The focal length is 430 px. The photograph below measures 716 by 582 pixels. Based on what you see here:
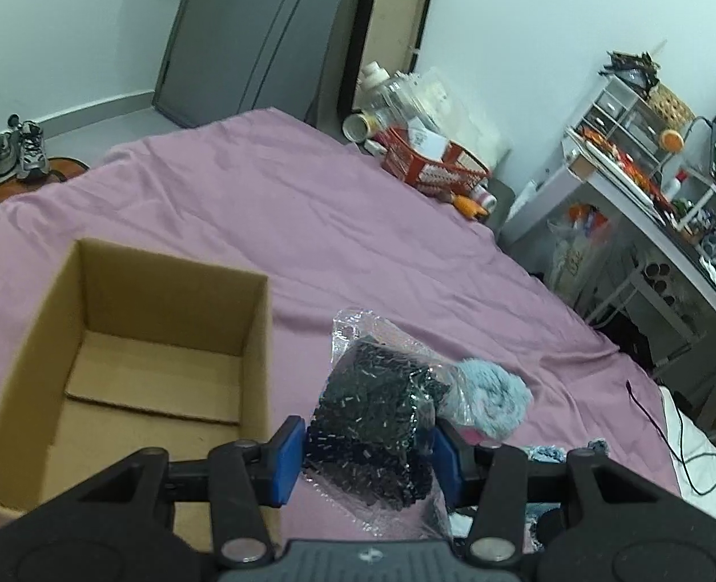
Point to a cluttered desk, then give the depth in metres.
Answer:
[687, 217], 0.711 metres

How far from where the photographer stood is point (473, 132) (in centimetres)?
99.0

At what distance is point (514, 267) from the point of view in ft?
2.171

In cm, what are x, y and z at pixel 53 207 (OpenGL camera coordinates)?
(-31.7, 9.4, -35.6)

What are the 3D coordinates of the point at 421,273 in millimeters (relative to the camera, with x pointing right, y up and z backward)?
(80, 23, -536)

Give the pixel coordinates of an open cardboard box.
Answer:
(140, 365)

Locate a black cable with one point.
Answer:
(659, 429)

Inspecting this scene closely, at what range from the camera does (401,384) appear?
133 millimetres

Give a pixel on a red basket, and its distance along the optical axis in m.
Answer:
[430,163], 0.699 m

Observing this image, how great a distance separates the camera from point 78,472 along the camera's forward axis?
22.0 centimetres

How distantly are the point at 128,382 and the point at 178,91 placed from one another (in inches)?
59.61

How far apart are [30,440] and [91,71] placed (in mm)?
1440

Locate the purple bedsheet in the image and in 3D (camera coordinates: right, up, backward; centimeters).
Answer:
(316, 228), at (-5.2, 7.8, -52.0)

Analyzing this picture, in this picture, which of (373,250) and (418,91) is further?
(418,91)

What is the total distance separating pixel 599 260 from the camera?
91.8 cm

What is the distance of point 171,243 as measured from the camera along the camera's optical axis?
40.5 cm

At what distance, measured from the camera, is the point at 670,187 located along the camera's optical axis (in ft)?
2.644

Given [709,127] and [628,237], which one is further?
[628,237]

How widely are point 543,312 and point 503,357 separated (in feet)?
0.667

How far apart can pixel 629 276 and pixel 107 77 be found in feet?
5.703

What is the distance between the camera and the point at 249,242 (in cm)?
45.6
